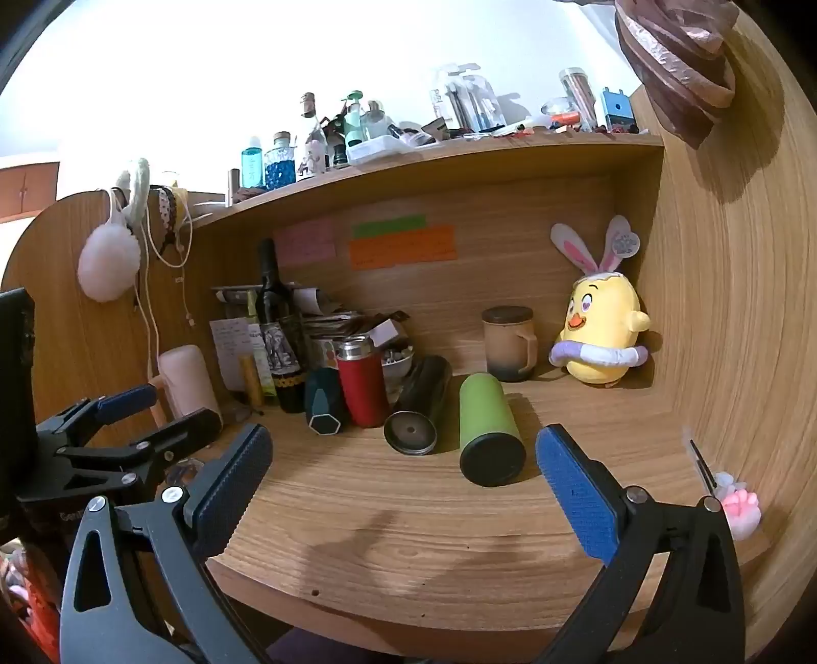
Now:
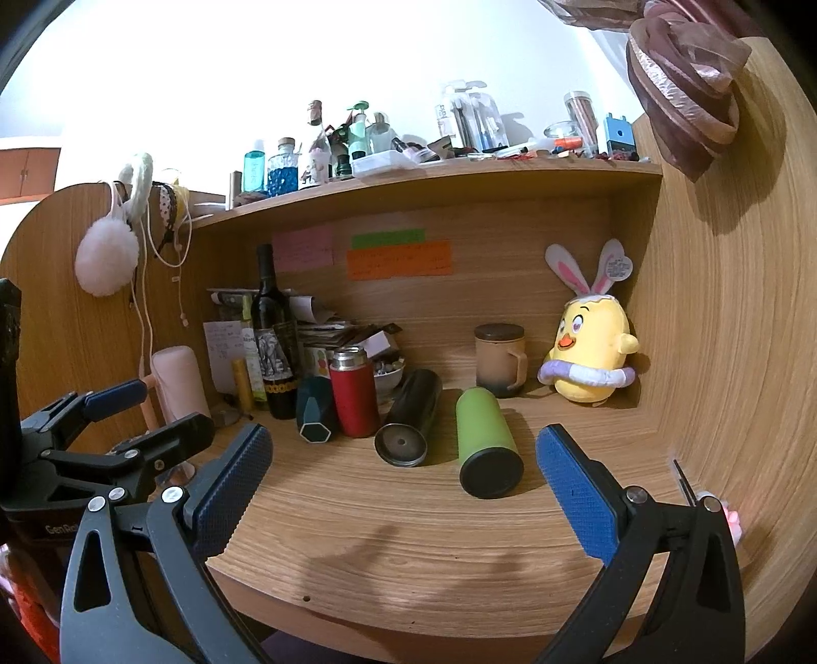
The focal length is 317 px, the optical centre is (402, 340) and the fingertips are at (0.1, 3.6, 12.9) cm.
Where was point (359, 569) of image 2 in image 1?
[368, 561]
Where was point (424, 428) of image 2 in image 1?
[433, 415]
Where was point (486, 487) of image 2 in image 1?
[489, 474]
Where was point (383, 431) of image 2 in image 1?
[392, 419]
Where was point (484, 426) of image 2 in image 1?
[486, 412]
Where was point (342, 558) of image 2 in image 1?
[351, 550]
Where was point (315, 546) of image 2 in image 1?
[324, 539]
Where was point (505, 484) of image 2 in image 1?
[510, 471]
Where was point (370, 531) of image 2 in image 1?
[379, 522]
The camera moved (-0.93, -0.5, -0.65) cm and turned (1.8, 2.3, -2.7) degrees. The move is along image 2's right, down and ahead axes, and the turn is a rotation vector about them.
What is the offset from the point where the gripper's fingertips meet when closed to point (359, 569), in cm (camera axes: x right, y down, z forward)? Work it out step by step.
In image 1: (368, 561)
Lens distortion: large, but it mostly cancels out here
With the camera's turn undone = (368, 561) rotated by (-1.8, -2.3, 2.7) degrees = (343, 575)
Parallax in x = 343 - 359 = -16 px
Pixels from centre = 343 - 402 = -59 px
Depth = (focal length * move right - pixels from centre * move ahead) / parallax = (317 * (-0.93) - (-59) * (-0.65)) / (-16) = (-294.81 - 38.35) / (-16) = -333.16 / (-16) = 20.8 cm
Right of the camera: about -3.6 cm
Down from the camera: about 18.8 cm
From the fingertips = (right, down, depth) - fingertips = (-3.6, 18.8, 20.8) - (0.1, 3.6, 12.9) = (-3.7, 15.2, 7.9) cm
Would closing now pinch that exact spot? no
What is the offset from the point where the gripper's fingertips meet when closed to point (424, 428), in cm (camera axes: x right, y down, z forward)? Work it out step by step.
In image 1: (433, 415)
Lens distortion: small
With the camera's turn undone = (433, 415) rotated by (-1.8, -2.3, 2.7) degrees = (417, 426)
Parallax in x = 417 - 424 = -7 px, too small to triangulate
Depth: about 37.3 cm
Right of the camera: about 2.6 cm
Down from the camera: about 10.7 cm
From the fingertips = (right, down, depth) - fingertips = (2.6, 10.7, 37.3) - (0.1, 3.6, 12.9) = (2.5, 7.1, 24.4) cm
Would closing now pinch that exact spot? no
